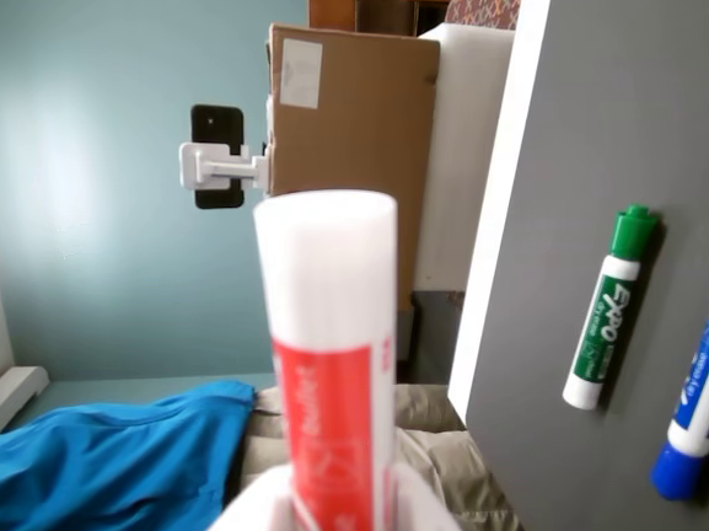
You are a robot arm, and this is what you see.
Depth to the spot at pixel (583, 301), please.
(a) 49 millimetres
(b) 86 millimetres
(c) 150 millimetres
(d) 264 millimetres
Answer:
d
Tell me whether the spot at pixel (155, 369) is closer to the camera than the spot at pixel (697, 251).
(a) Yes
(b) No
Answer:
b
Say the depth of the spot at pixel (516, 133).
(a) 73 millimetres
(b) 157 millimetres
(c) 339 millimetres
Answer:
c
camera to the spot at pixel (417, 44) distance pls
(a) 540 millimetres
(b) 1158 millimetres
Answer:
a
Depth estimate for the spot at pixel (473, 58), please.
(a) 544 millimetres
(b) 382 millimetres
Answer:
a
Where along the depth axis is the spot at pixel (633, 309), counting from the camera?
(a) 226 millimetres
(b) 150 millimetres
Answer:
a
